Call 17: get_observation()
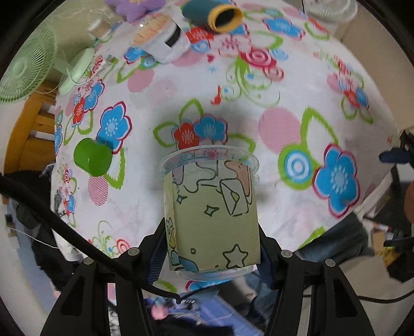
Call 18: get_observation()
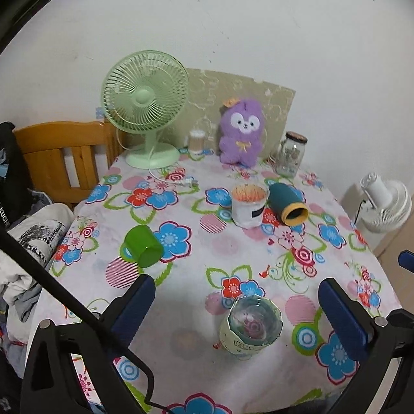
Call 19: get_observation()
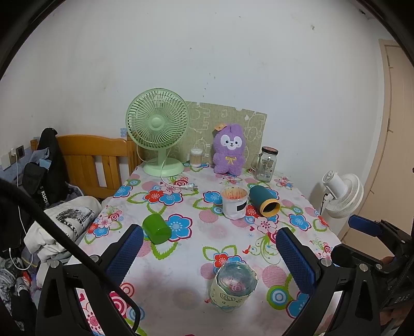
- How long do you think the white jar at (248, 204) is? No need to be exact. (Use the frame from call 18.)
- around 10 centimeters
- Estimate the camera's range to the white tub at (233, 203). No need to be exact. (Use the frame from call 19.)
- Its depth is about 39 centimeters.
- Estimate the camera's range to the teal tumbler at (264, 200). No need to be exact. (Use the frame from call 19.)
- The depth is 43 centimeters.
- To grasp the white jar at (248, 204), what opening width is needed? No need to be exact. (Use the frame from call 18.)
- Something like 6 centimeters.
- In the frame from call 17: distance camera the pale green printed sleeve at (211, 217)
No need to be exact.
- Estimated at 8 centimeters.
